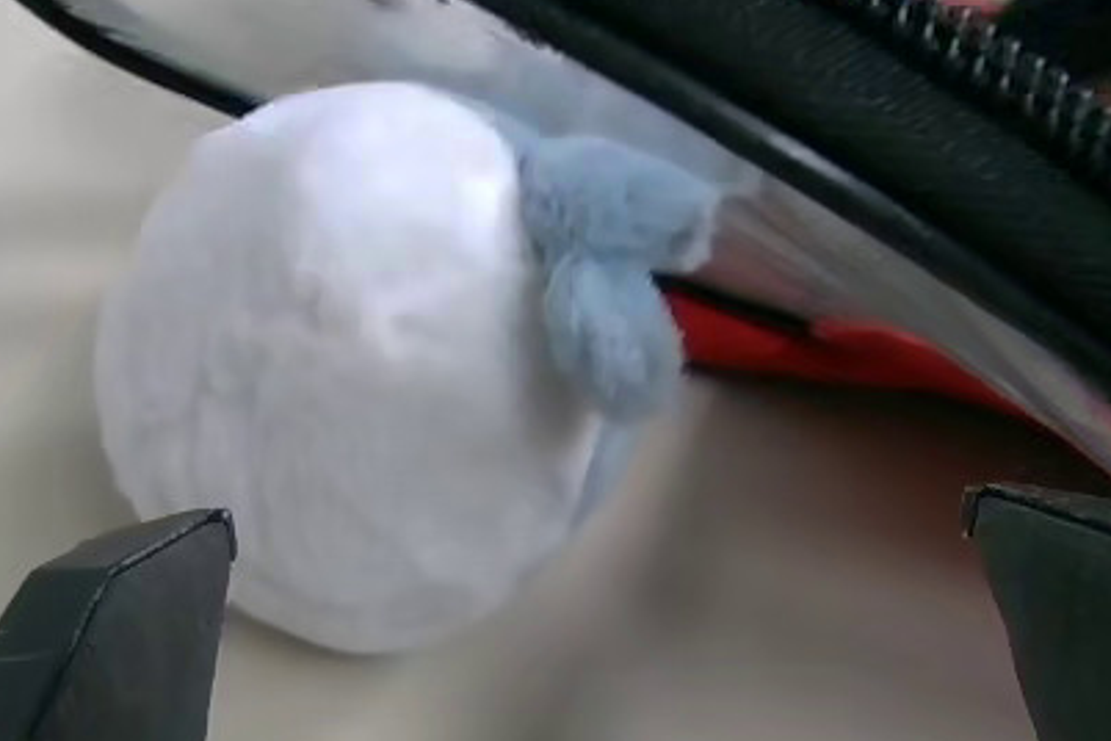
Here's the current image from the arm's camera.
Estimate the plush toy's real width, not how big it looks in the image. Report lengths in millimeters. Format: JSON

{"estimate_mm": 59}

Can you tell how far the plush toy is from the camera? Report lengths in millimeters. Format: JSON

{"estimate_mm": 108}

